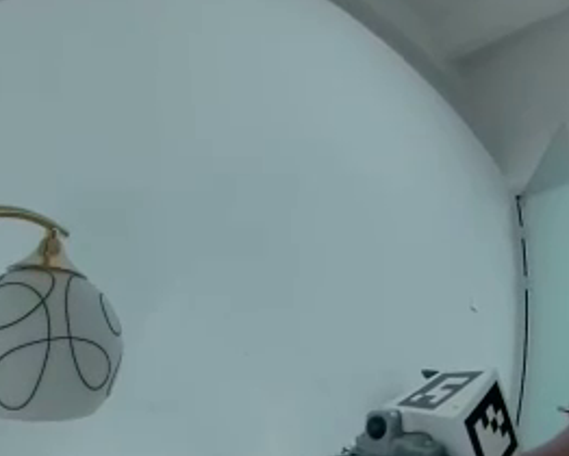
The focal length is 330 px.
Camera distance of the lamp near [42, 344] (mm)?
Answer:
149 mm
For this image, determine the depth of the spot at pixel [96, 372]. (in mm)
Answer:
175 mm
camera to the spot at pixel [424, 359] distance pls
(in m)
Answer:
1.220 m
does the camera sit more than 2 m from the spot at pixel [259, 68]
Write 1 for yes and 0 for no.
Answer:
0
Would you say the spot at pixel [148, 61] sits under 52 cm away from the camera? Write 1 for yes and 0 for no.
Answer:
0
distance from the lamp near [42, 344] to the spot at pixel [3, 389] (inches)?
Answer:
1.6 in
